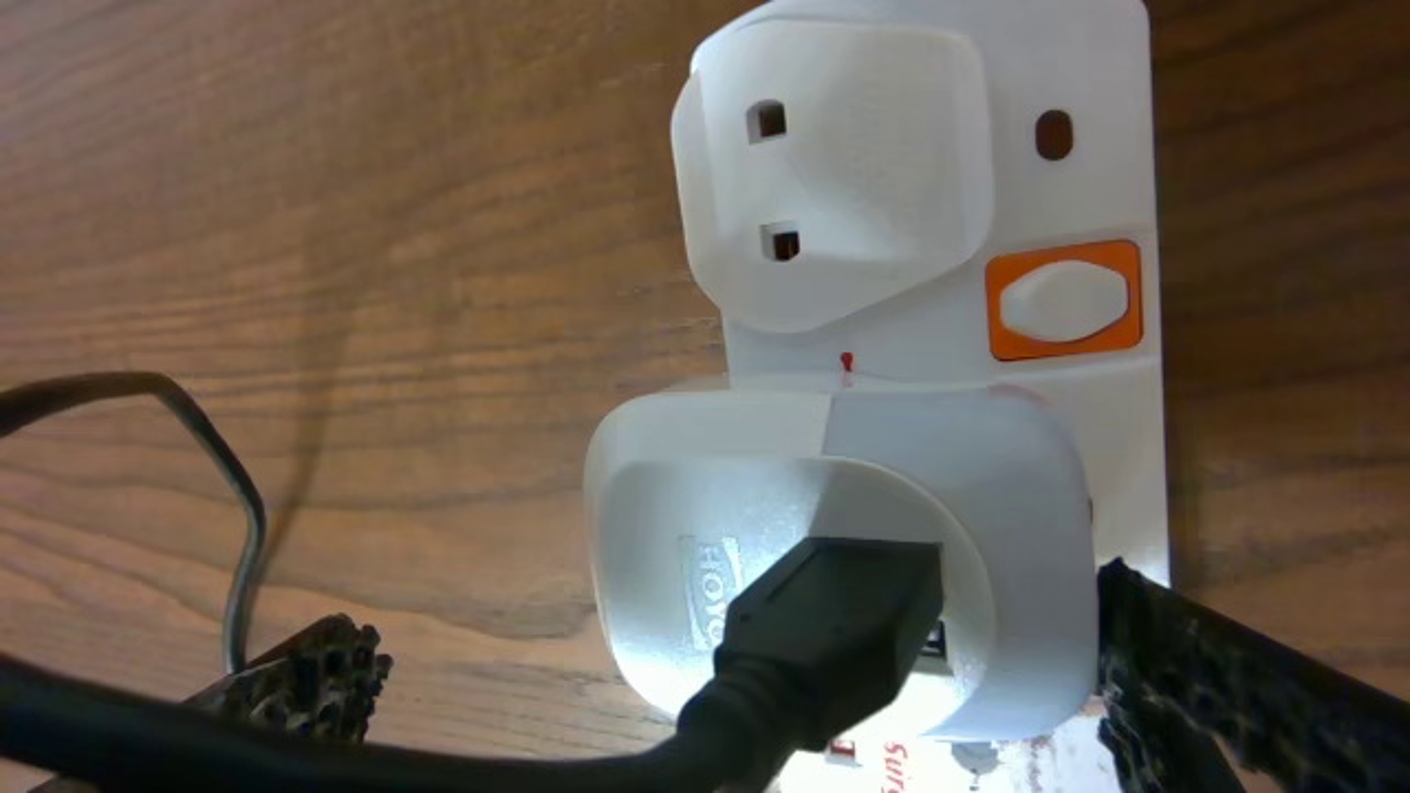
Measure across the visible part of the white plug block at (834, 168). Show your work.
Actual size ≈ 4.6 cm
Edges: (678, 188), (987, 150)
Apparent size = √((987 - 678)² + (188 - 150)²) = 311 px
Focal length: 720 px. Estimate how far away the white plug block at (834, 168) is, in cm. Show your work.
Distance from the camera = focal length · actual size / apparent size = 720 · 4.6 / 311 = 10.6 cm
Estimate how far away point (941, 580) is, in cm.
8.0
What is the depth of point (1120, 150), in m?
0.098
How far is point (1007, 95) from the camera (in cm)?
9.7
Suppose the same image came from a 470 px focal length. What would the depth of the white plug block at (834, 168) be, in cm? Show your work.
Distance from the camera = focal length · actual size / apparent size = 470 · 4.6 / 311 = 7.0 cm
